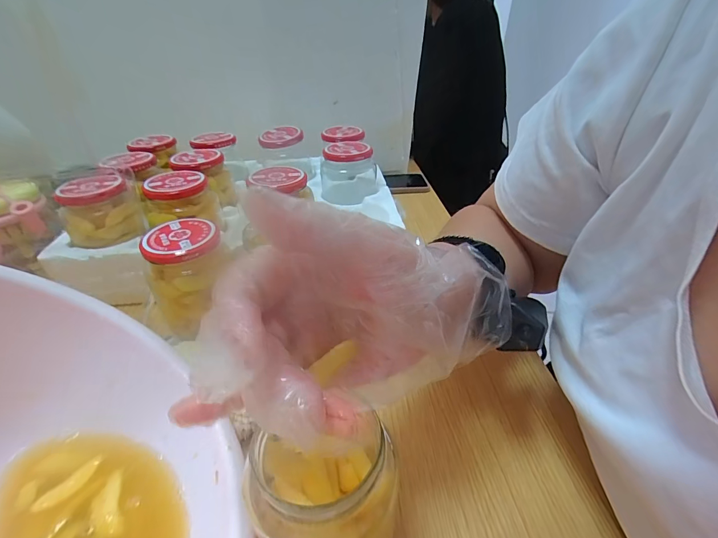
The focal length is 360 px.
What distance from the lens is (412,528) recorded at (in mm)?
247

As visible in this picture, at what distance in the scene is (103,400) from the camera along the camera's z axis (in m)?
0.26

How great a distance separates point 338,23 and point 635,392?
0.53 meters

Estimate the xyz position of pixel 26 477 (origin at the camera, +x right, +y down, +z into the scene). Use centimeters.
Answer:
(-22.1, 13.8, 23.5)

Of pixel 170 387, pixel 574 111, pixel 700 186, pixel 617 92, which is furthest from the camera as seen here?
pixel 170 387

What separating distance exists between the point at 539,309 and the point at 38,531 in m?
0.36

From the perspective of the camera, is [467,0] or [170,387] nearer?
[170,387]

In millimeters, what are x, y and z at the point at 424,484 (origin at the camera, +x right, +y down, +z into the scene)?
(49, 163, 269)

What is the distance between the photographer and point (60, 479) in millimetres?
239

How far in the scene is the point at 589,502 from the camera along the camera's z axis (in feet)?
0.85

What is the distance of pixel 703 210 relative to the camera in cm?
16.2

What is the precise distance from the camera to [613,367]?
0.22 meters

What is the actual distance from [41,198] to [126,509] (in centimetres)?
44.5

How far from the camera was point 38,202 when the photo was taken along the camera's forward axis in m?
0.47

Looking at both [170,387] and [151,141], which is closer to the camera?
[170,387]

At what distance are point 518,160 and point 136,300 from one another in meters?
0.45

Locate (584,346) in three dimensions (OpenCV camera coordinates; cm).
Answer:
(14.8, 5.1, 23.3)

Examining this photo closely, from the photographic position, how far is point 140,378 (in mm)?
260

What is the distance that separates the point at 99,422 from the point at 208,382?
0.710 ft

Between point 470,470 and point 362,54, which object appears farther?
point 362,54

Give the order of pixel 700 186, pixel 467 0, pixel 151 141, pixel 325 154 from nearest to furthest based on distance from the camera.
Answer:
pixel 700 186 → pixel 325 154 → pixel 151 141 → pixel 467 0

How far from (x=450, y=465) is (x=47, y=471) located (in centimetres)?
28.6

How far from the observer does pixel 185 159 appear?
0.49m
